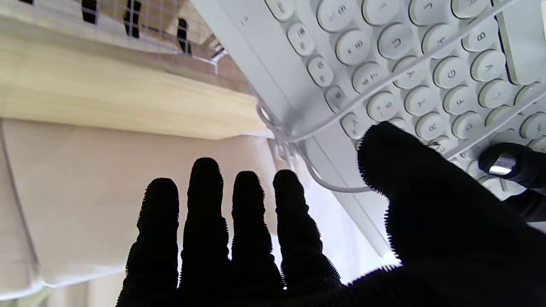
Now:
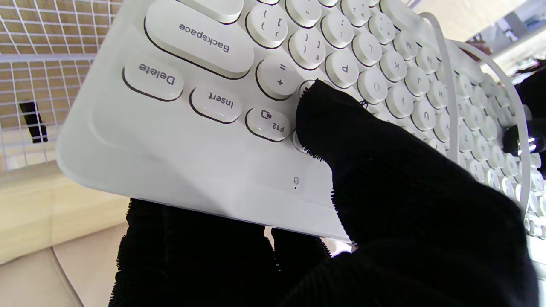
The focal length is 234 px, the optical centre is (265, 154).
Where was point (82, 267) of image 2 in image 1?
[24, 152]
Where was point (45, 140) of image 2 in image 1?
[29, 3]
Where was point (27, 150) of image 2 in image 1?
[5, 6]
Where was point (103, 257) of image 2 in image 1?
[51, 151]
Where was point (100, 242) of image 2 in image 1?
[53, 135]
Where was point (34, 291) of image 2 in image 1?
out of view
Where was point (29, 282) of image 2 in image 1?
out of view
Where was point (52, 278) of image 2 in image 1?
out of view
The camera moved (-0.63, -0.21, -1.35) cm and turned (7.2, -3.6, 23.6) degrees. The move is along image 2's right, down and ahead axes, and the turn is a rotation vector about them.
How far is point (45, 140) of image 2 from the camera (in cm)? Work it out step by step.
Match in image 1: (29, 3)
Lens distortion: too large to triangulate
Estimated depth: about 34.9 cm
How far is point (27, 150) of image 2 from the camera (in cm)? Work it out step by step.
Match in image 1: (5, 6)
Lens distortion: too large to triangulate
Estimated depth: about 33.7 cm
